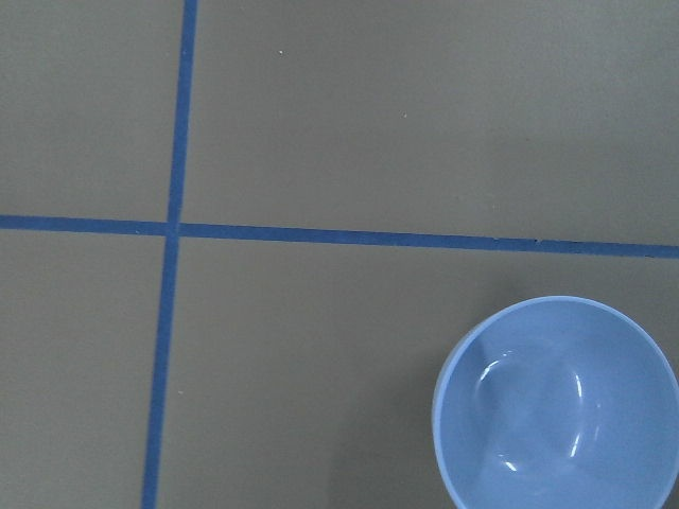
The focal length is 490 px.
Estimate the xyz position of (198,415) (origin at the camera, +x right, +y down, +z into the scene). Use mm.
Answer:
(-88, 99, 309)

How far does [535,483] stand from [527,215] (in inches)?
6.75

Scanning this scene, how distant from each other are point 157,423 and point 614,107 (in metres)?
0.37

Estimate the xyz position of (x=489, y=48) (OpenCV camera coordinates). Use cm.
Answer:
(10.4, -14.6, 34.4)

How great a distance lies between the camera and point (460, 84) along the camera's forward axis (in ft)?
1.12

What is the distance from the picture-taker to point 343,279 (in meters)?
0.32

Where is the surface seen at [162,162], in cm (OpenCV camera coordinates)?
(-11.5, -6.2, 32.1)

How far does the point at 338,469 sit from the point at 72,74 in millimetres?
308

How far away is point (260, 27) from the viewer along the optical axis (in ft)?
1.09

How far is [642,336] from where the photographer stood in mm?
295

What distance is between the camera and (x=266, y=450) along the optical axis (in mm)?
310

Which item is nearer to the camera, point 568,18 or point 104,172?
point 104,172

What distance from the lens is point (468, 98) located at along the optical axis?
13.37 inches

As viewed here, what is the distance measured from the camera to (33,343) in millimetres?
305

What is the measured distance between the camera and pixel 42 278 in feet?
1.01

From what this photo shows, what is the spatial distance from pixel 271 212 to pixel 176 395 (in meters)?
0.13

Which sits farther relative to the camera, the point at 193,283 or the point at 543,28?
the point at 543,28

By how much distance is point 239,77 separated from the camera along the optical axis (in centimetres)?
32.9

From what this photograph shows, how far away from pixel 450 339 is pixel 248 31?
0.25m

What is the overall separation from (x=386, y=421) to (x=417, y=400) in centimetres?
2.4
